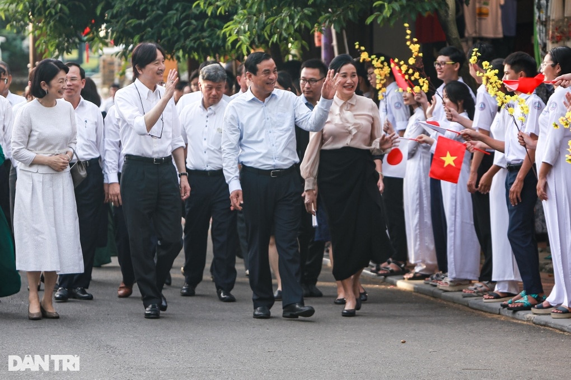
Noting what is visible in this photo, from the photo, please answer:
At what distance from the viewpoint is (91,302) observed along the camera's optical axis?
54.8 ft

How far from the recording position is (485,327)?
46.1 feet

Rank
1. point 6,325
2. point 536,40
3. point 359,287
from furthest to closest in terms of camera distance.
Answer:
point 536,40, point 359,287, point 6,325

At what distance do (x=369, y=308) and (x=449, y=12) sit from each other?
14.7ft

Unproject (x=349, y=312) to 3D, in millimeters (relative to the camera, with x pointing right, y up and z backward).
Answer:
(541, -1033, -15113)

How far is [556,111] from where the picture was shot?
13669mm

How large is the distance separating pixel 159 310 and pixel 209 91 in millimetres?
3257

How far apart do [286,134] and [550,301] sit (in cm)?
255

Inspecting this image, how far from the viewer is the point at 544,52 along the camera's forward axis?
19.6 metres

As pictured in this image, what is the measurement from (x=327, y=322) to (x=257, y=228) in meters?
1.00

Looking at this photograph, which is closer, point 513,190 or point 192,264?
point 513,190

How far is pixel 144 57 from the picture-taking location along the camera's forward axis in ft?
49.4

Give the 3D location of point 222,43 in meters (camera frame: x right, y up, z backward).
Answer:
(-0.86, 2.00, -24.36)

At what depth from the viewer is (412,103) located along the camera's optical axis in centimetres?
1934

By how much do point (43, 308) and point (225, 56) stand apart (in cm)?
1332

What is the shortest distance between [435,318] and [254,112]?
2284 millimetres

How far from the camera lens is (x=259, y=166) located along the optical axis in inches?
579

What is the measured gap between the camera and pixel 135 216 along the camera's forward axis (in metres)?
15.0

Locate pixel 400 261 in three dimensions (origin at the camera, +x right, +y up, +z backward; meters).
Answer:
(1.30, -0.81, -20.24)

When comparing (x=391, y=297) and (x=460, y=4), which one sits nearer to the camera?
(x=391, y=297)

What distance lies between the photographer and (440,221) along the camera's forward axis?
18.4 meters

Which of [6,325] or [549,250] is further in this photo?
[549,250]

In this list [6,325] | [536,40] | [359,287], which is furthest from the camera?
[536,40]
